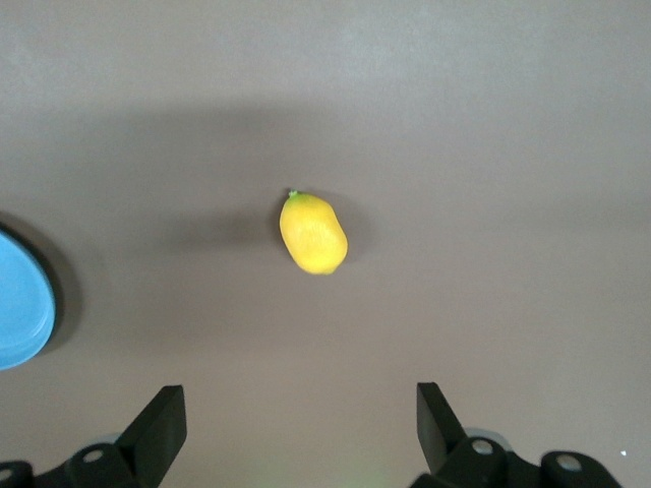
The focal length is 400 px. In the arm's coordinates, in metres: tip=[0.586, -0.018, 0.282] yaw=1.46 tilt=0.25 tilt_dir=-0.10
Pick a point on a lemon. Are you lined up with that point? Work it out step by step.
Lemon: pixel (315, 239)
Where the gripper would land: (312, 222)
Offset right in the image ~ 0.002 m
Offset up in the image ~ -0.016 m
Image right, in the arm's axes = (cos(yaw), sin(yaw)) = (cos(1.46), sin(1.46)) = (0.111, 0.994)
Image up, in the arm's axes = (-sin(yaw), cos(yaw)) = (-0.994, 0.111)
Move = offset right * image right + offset up * image up = 0.002 * (0.111, 0.994) + (-0.016) * (-0.994, 0.111) = (0.016, 0.000) m
Target = tip + move = (0.586, -0.018) + (0.016, 0.000) = (0.602, -0.018) m
Distance to move = sqrt(0.016**2 + 0.000**2) = 0.016 m
Lined up (within 0.02 m)? 0.016 < 0.02, so yes
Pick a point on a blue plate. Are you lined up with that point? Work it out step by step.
Blue plate: pixel (27, 309)
Where the gripper would land: (312, 222)
Offset right in the image ~ -0.331 m
Offset up in the image ~ -0.113 m
Image right, in the arm's axes = (cos(yaw), sin(yaw)) = (cos(1.46), sin(1.46)) = (0.111, 0.994)
Image up, in the arm's axes = (-sin(yaw), cos(yaw)) = (-0.994, 0.111)
Move = offset right * image right + offset up * image up = -0.331 * (0.111, 0.994) + (-0.113) * (-0.994, 0.111) = (0.076, -0.342) m
Target = tip + move = (0.586, -0.018) + (0.076, -0.342) = (0.662, -0.360) m
Distance to move = sqrt(0.076**2 + (-0.342)**2) = 0.350 m
Lined up (within 0.02 m)? 0.350 >= 0.02, so no
